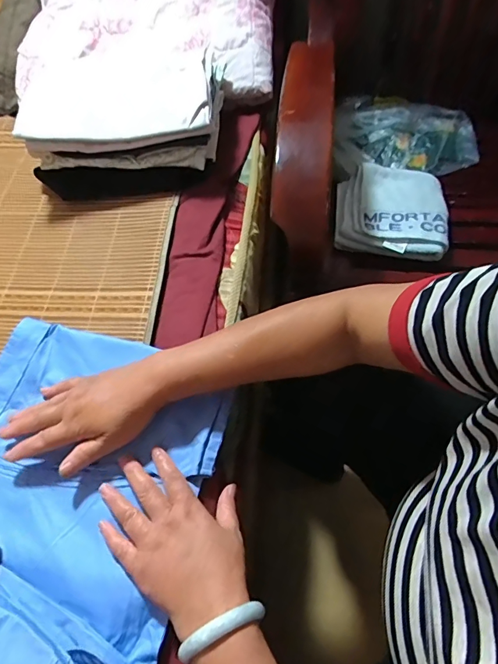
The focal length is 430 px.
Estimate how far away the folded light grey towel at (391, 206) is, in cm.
74.4
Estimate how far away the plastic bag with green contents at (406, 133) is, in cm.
86.7
